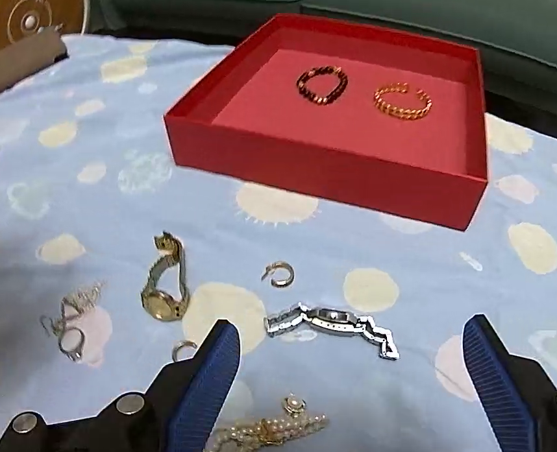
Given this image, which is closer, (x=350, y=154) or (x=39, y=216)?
(x=350, y=154)

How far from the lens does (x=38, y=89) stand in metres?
0.452

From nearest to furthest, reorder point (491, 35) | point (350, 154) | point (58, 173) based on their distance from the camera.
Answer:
point (350, 154)
point (58, 173)
point (491, 35)

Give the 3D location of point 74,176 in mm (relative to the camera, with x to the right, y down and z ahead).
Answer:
(-189, -43, 331)

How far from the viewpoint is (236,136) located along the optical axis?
279 mm

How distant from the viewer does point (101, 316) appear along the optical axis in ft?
0.781

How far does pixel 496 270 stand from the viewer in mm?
242

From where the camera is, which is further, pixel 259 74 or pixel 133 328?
pixel 259 74

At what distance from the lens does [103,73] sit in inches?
17.82

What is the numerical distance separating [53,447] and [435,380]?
192mm

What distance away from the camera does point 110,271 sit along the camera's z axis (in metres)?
0.262

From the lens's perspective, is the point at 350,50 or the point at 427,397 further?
the point at 350,50

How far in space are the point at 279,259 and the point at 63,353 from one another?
0.517 feet

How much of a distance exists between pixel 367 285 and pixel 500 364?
0.163 m

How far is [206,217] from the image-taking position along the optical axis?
0.948 feet

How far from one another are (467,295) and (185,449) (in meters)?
0.211

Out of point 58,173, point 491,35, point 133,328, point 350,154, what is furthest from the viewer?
point 491,35

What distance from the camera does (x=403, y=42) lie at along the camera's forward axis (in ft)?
1.316

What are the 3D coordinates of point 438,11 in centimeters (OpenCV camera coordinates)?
(33.2, -47.1, 73.0)

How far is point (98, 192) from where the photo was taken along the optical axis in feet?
1.031

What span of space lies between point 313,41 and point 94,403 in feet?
1.406

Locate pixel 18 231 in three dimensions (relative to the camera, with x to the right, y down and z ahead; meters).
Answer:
(-0.225, 0.006, 0.291)

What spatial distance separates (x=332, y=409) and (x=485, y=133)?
0.223 m
